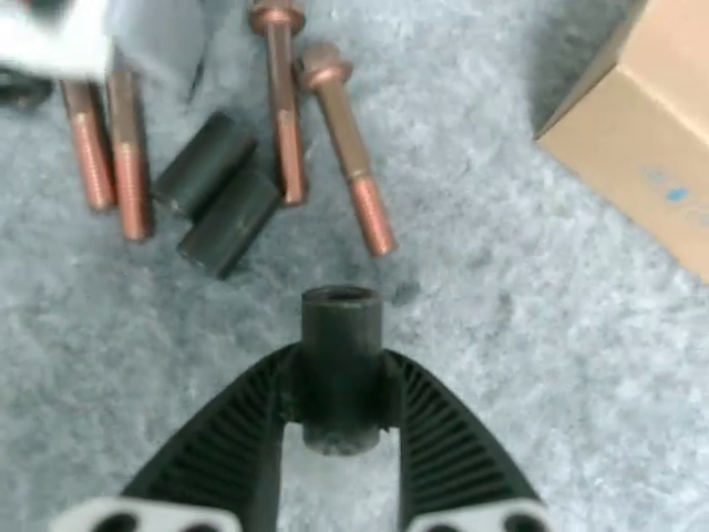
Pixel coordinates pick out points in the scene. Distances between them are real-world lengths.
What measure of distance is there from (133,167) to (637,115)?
158mm

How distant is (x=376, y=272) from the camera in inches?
6.82

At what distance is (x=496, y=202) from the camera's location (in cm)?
18.6

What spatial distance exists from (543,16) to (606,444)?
168 millimetres

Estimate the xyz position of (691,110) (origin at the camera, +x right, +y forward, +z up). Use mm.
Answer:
(94, 144, 45)

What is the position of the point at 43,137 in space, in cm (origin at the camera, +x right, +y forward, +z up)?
(-10.7, 16.6, 4.3)

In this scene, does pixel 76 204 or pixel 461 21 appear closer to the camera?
pixel 76 204

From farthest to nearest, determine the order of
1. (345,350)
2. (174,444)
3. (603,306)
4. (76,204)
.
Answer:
(603,306) > (76,204) > (345,350) > (174,444)

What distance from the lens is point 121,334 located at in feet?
0.517

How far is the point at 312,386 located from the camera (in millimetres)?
113

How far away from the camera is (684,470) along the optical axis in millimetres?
176

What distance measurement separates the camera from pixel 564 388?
0.175m

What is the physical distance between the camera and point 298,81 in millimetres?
175

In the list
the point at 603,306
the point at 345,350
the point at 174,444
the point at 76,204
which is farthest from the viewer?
the point at 603,306

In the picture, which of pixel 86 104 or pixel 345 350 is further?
pixel 86 104

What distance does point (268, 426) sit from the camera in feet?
0.318

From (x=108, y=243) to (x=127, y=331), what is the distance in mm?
30

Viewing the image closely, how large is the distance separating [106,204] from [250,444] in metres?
0.107

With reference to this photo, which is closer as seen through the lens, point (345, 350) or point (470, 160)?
point (345, 350)

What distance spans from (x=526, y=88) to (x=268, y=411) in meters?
0.162

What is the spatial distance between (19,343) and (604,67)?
20.0 centimetres

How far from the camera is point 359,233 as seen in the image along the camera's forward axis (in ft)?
0.575

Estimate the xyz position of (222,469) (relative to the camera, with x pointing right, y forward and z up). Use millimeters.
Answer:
(-25, 85, -35)
